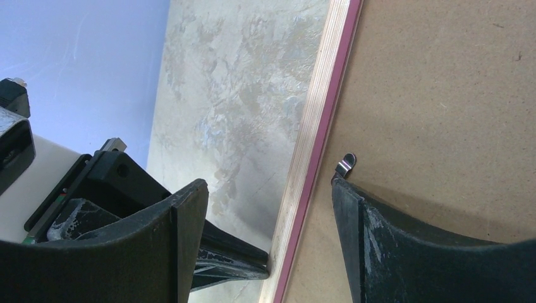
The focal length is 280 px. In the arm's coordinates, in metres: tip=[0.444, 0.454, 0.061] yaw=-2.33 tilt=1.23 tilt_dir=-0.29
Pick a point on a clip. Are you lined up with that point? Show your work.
Clip: pixel (344, 165)
Where the gripper would land if lowered straight down: (321, 183)
Offset right in the picture: about 0.020 m
Offset up in the picture: about 0.011 m
Picture right, in the arm's axes = (cos(yaw), sin(yaw)) = (cos(-2.33), sin(-2.33)) = (-0.688, -0.725)
Picture up, in the arm's axes = (-sin(yaw), cos(yaw)) = (0.725, -0.688)
Move = offset right * picture right + offset up * picture up = 0.020 * (-0.688, -0.725) + 0.011 * (0.725, -0.688) = (-0.006, -0.022) m
Target = tip + move = (0.444, 0.454) + (-0.006, -0.022) = (0.438, 0.432) m
Distance to move = sqrt((-0.006)^2 + (-0.022)^2) = 0.023 m
Lined up (within 0.02 m)? 0.023 >= 0.02, so no
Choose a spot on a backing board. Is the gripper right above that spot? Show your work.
Backing board: pixel (442, 95)
Where the gripper would land if lowered straight down: (321, 183)
Offset right in the picture: about 0.073 m
Offset up in the picture: about 0.039 m
Picture right, in the arm's axes = (cos(yaw), sin(yaw)) = (cos(-2.33), sin(-2.33)) = (-0.688, -0.725)
Picture up, in the arm's axes = (-sin(yaw), cos(yaw)) = (0.725, -0.688)
Move = offset right * picture right + offset up * picture up = 0.073 * (-0.688, -0.725) + 0.039 * (0.725, -0.688) = (-0.022, -0.080) m
Target = tip + move = (0.444, 0.454) + (-0.022, -0.080) = (0.422, 0.374) m
Distance to move = sqrt((-0.022)^2 + (-0.080)^2) = 0.083 m
Lined up (within 0.02 m)? 0.083 >= 0.02, so no
